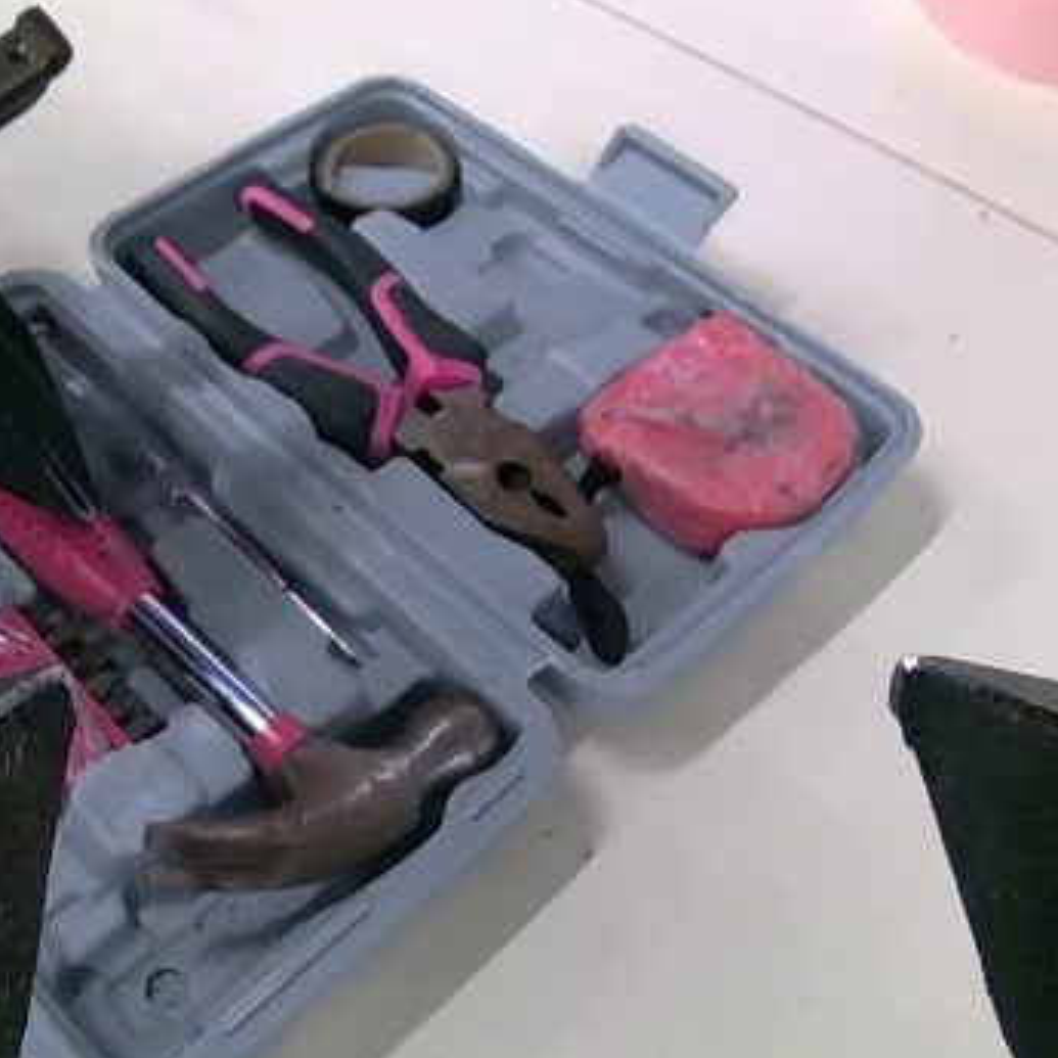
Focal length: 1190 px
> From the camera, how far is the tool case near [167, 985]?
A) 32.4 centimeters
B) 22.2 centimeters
B
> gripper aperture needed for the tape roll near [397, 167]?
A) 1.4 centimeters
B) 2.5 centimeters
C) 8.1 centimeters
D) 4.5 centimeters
D
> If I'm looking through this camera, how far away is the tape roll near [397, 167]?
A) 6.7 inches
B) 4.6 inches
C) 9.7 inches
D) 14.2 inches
D
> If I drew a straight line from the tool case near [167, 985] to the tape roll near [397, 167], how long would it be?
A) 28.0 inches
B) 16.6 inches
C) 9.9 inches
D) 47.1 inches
C
